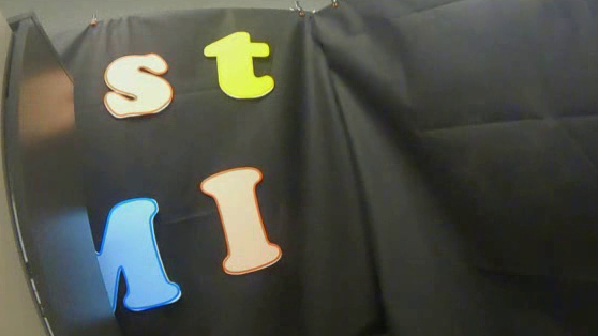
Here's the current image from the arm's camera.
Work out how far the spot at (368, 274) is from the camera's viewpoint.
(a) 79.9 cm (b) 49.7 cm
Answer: (a) 79.9 cm
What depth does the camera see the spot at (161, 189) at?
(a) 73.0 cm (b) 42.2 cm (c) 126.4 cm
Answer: (a) 73.0 cm
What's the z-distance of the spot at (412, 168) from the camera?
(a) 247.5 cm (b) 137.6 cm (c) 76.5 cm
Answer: (c) 76.5 cm
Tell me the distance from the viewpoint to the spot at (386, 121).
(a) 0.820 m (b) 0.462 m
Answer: (a) 0.820 m
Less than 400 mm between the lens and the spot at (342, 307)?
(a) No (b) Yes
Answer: (a) No
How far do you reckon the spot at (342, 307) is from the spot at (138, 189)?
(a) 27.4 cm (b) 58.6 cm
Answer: (b) 58.6 cm
